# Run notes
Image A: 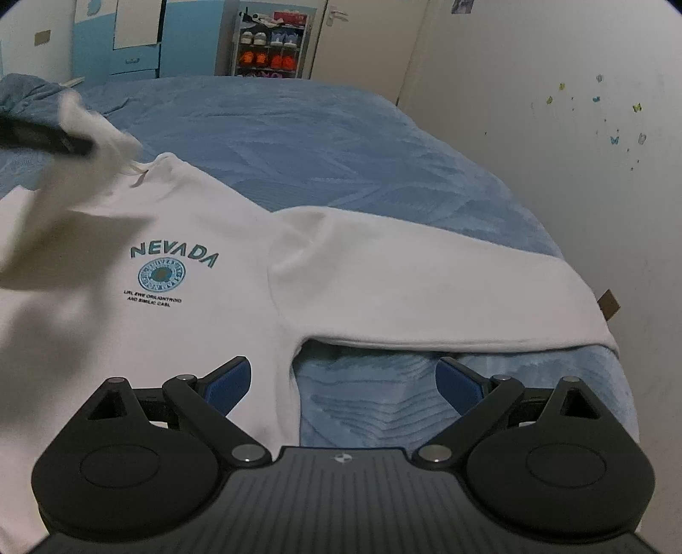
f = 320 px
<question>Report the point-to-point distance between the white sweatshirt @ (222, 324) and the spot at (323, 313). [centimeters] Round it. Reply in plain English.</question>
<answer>The direct distance between the white sweatshirt @ (222, 324) and the spot at (323, 313) works out to 8 cm.</answer>
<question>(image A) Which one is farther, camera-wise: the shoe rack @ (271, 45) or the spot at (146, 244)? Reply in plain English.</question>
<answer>Seen from the camera, of the shoe rack @ (271, 45) and the spot at (146, 244) the further one is the shoe rack @ (271, 45).</answer>
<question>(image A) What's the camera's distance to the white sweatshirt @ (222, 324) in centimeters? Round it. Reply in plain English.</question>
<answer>The white sweatshirt @ (222, 324) appears at a camera distance of 24 cm.</answer>
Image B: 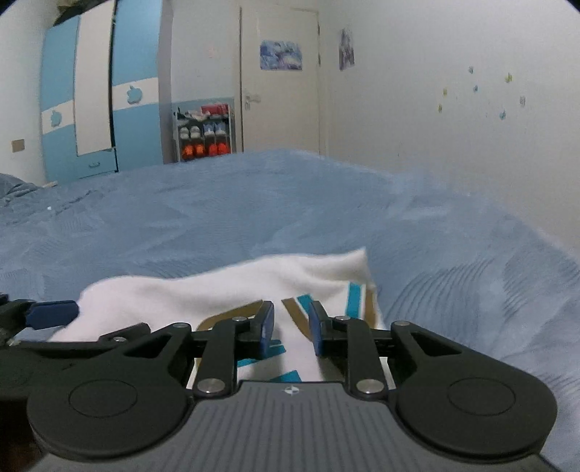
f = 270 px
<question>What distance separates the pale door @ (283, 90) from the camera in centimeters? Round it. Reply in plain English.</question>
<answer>Seen from the camera, the pale door @ (283, 90) lies at a depth of 231 cm.</answer>
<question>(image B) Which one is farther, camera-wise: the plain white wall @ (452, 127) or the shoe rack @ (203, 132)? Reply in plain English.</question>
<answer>Of the plain white wall @ (452, 127) and the shoe rack @ (203, 132), the one farther from the camera is the shoe rack.</answer>
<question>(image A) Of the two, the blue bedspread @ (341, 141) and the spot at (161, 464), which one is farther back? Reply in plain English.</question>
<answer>Of the blue bedspread @ (341, 141) and the spot at (161, 464), the one farther from the camera is the blue bedspread @ (341, 141).</answer>
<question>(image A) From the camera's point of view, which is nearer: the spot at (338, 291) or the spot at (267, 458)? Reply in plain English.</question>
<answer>Checking the spot at (338, 291) against the spot at (267, 458), the one with less depth is the spot at (267, 458).</answer>
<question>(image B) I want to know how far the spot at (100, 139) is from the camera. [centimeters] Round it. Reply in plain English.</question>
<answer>From where the picture was taken, the spot at (100, 139) is about 159 cm away.</answer>
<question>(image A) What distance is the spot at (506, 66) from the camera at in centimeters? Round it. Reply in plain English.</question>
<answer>The camera sees the spot at (506, 66) at a depth of 123 cm.</answer>
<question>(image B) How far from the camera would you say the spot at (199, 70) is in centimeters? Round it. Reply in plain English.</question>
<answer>The spot at (199, 70) lies at roughly 202 cm from the camera.</answer>
